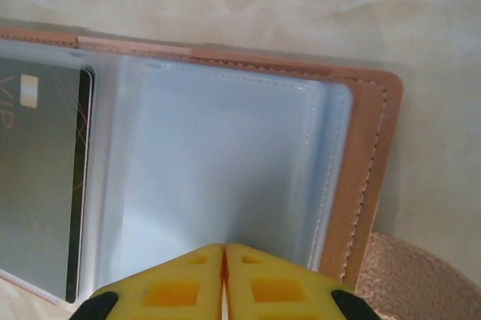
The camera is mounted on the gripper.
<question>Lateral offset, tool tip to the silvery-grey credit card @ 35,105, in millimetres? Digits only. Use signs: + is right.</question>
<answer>-66</answer>
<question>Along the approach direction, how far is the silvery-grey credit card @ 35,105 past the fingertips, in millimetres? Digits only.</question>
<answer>33</answer>
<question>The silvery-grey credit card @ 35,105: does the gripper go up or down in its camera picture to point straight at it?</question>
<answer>up</answer>
